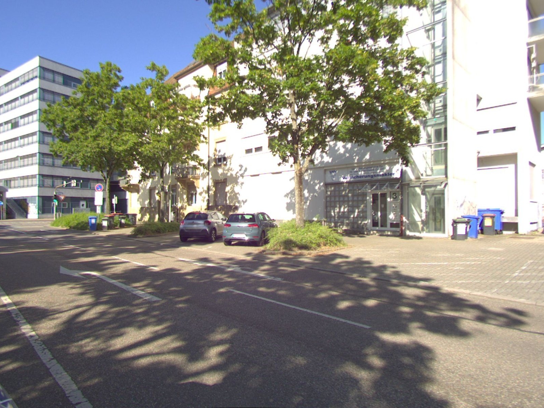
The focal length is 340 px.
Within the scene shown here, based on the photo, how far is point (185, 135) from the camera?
21292mm

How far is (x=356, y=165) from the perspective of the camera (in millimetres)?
19624

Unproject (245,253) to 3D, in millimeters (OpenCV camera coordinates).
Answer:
(-1007, 1787, 12604)

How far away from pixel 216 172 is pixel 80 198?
4789 cm

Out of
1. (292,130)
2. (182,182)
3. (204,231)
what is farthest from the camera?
(182,182)

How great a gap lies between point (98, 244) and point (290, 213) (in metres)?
12.1

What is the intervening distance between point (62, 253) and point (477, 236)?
57.9ft

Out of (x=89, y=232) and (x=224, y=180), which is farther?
(x=224, y=180)

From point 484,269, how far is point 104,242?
16016mm

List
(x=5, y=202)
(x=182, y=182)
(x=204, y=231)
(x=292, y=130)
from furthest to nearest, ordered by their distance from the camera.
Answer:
(x=5, y=202) > (x=182, y=182) > (x=204, y=231) > (x=292, y=130)

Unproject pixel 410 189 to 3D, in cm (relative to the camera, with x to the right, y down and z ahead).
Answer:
(703, -73, 1790)

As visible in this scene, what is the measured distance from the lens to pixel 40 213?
57502mm

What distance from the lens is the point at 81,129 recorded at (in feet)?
90.6

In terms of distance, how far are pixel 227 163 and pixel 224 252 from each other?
15414 millimetres

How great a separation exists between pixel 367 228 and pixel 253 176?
9800 mm

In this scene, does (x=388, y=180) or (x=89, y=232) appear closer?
(x=388, y=180)

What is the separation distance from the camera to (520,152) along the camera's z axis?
18.5 meters

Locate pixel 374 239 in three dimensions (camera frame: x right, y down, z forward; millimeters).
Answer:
(4846, 1646, 16509)

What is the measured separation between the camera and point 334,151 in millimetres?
20456

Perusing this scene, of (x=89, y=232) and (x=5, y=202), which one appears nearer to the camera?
(x=89, y=232)

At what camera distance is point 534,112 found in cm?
2071

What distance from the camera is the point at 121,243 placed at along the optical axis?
1639 cm

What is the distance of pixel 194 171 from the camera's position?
2940 cm
